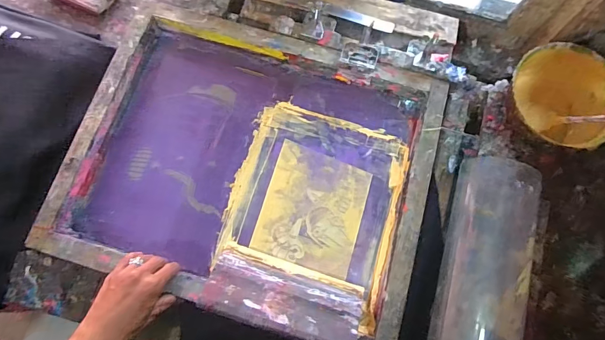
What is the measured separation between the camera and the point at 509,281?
55.4cm

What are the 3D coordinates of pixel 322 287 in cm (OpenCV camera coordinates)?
(2.9, 17.3, 56.0)

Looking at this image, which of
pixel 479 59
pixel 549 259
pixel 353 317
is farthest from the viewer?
pixel 479 59

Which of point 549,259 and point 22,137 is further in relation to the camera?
point 22,137

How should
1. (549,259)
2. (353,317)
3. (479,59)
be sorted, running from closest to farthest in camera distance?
(353,317)
(549,259)
(479,59)

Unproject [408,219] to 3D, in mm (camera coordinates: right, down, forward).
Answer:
(159, 75, 581)

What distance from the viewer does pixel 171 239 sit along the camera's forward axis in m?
0.59

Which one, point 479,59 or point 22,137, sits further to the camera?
point 479,59

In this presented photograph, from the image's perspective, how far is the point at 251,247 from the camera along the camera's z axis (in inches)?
23.55

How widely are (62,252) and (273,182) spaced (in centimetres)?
32.6

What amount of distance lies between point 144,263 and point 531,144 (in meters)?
0.64

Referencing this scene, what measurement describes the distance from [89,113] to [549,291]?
0.76m

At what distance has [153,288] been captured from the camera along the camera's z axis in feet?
1.60

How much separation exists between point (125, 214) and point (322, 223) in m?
0.30

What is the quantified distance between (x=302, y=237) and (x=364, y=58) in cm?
30.8

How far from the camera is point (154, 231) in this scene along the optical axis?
23.08 inches

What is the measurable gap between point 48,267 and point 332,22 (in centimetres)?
61.9

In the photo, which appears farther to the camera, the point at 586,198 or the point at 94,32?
the point at 94,32

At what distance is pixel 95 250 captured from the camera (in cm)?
55.2

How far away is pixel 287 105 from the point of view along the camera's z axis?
2.202 feet

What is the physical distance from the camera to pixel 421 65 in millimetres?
656

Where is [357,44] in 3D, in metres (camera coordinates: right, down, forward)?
(0.092, -0.209, 0.650)

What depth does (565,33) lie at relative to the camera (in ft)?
2.31
